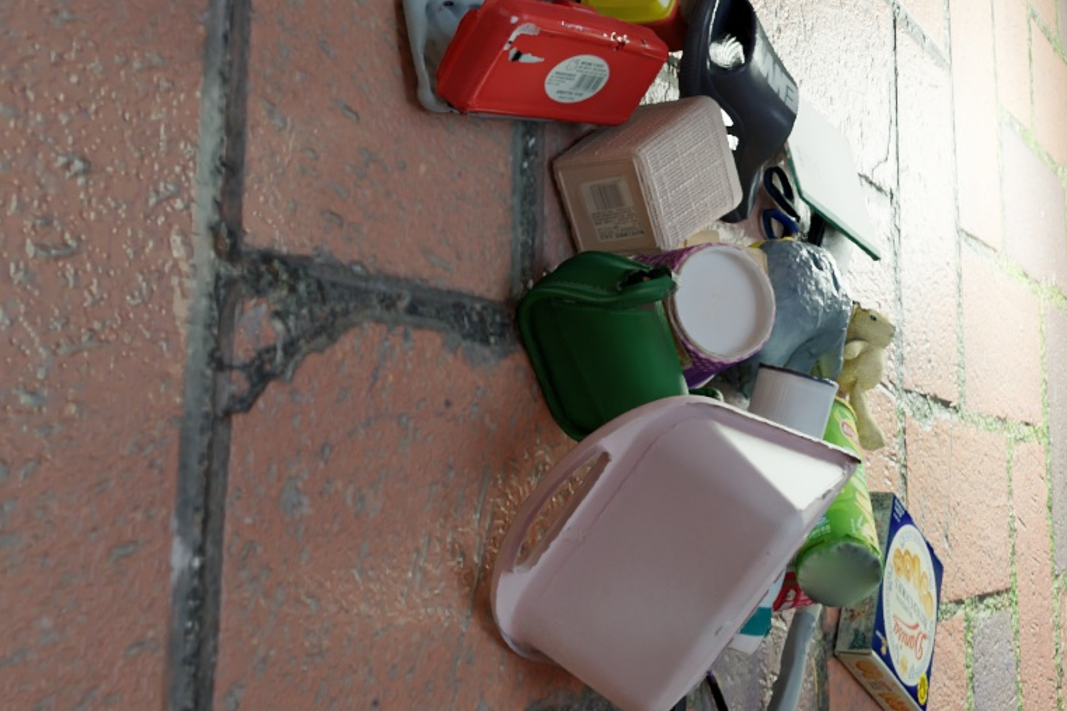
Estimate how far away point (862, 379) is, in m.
1.288
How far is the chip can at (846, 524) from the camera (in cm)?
110.6
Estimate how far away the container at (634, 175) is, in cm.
92.5
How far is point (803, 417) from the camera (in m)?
0.988
